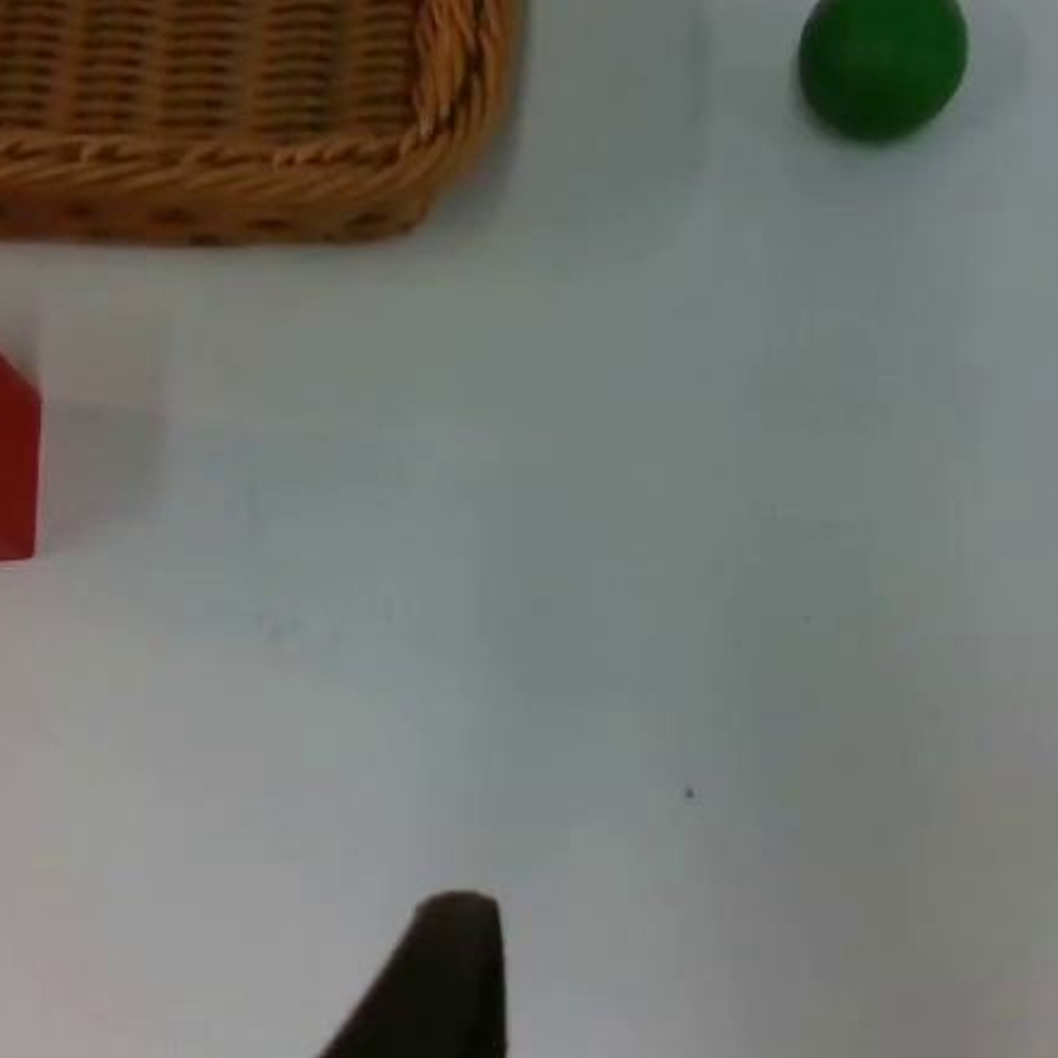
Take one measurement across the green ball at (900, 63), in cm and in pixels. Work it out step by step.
Real size: about 4.3 cm
Edges: (797, 63), (965, 63)
Apparent size = 965 - 797 = 168 px
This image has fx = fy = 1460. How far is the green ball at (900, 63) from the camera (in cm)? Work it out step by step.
Depth = focal length * real size / apparent size = 1460 * 4.3 / 168 = 37.4 cm
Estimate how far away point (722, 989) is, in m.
0.345
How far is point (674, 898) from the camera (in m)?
0.352
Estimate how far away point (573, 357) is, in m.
0.395
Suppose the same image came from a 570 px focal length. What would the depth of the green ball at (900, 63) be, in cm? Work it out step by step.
Depth = focal length * real size / apparent size = 570 * 4.3 / 168 = 14.6 cm
